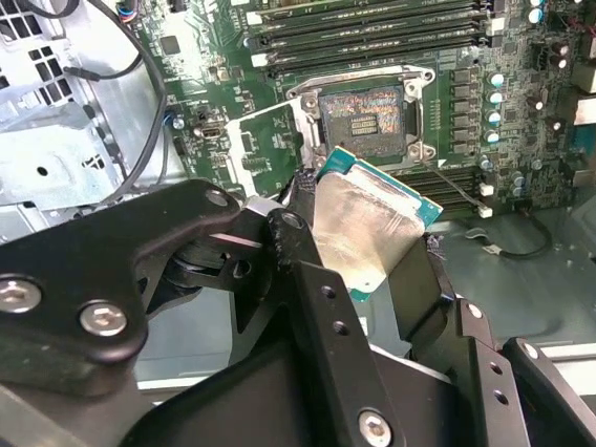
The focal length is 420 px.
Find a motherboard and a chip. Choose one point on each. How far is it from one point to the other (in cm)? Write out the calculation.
Motherboard: at (489, 94), depth ≈ 28.4 cm
Chip: at (363, 121), depth ≈ 29.8 cm
Gap across the image ≈ 8.6 cm
Depth gap = 29.8 - 28.4 = 1.4 cm
Straight-line distance = sqrt(gap across the image^2 + depth gap^2) = sqrt(8.6^2 + 1.4^2) = 8.7 cm
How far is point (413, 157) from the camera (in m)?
0.313
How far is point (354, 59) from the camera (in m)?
0.275
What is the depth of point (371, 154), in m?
0.313
